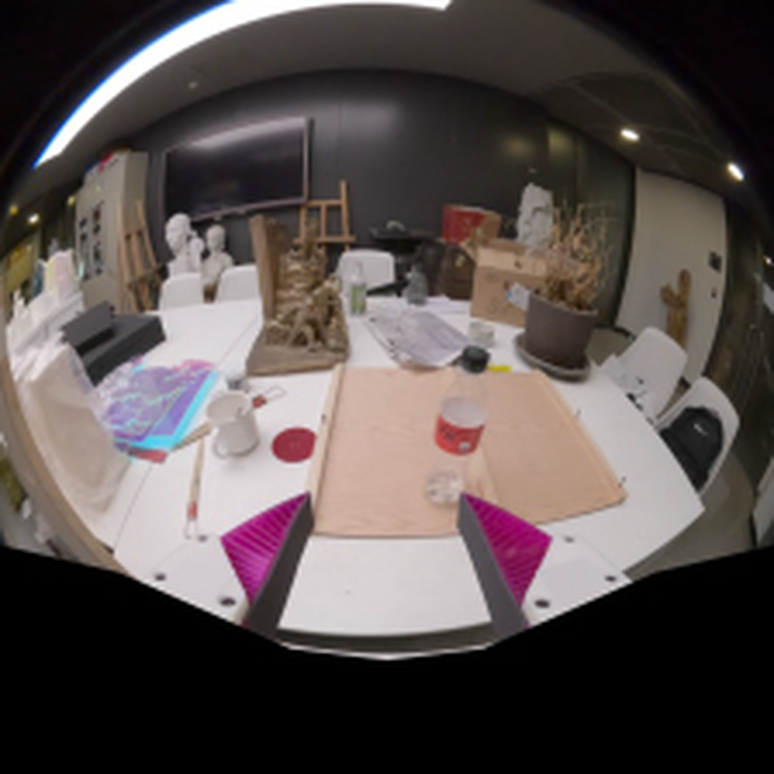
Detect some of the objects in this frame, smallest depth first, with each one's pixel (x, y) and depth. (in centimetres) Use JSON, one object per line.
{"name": "plastic bottle with red label", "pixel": [461, 423], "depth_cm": 32.7}
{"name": "white mug", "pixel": [233, 416], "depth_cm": 51.2}
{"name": "dark red round coaster", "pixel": [295, 444], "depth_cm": 52.2}
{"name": "colorful art print", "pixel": [150, 406], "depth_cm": 52.2}
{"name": "brown sculpture", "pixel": [305, 329], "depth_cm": 73.9}
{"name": "cardboard box", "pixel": [502, 264], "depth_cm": 98.7}
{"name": "white chair", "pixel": [236, 285], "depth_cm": 153.4}
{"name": "white chair", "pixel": [177, 291], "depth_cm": 157.5}
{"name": "white chair", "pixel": [378, 267], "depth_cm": 186.3}
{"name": "cardboard box", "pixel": [457, 222], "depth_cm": 202.4}

